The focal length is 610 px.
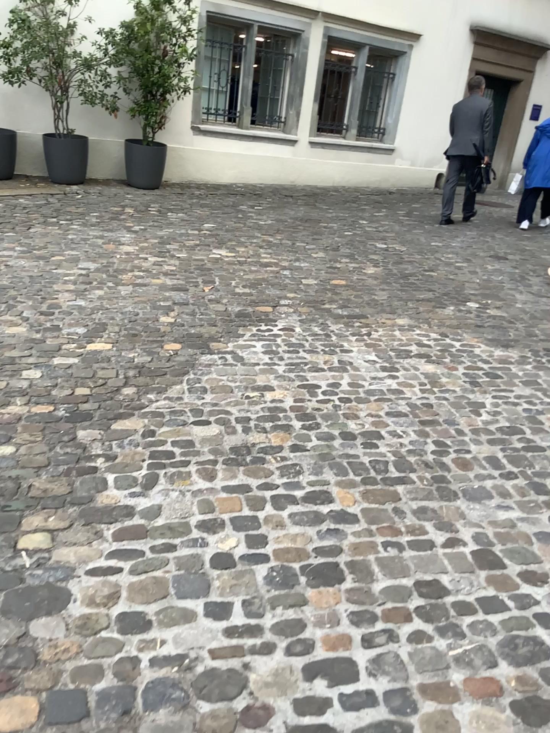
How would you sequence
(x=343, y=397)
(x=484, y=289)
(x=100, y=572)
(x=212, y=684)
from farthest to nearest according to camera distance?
(x=484, y=289) → (x=343, y=397) → (x=100, y=572) → (x=212, y=684)

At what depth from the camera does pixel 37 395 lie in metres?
2.68

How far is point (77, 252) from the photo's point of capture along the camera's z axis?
16.0 feet

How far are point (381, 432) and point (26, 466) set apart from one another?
56.0 inches

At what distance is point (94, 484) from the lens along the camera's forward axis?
6.95ft

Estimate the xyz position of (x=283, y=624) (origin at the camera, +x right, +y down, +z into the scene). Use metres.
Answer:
(0.03, 0.71, 1.62)

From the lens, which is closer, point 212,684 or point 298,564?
point 212,684

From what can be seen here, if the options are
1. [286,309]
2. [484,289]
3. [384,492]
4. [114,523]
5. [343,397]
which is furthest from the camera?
[484,289]

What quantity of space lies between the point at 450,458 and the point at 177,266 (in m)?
2.91

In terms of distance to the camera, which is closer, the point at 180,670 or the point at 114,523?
the point at 180,670

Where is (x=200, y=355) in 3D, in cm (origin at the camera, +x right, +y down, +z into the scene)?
(-39, -2, 320)

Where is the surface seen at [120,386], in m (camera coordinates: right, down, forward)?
(-0.71, 0.13, 2.80)

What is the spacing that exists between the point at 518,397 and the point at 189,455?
5.63 feet

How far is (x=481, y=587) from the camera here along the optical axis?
1809 mm

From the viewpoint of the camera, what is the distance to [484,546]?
1.98m

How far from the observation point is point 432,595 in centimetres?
176

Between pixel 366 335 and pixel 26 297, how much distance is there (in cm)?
212

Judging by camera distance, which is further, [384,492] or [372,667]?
[384,492]

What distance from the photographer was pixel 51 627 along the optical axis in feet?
5.10

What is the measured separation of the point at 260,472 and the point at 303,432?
1.20 ft

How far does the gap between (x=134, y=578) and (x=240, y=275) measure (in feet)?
10.5

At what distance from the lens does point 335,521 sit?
6.66 ft

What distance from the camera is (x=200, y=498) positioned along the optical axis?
81.9 inches
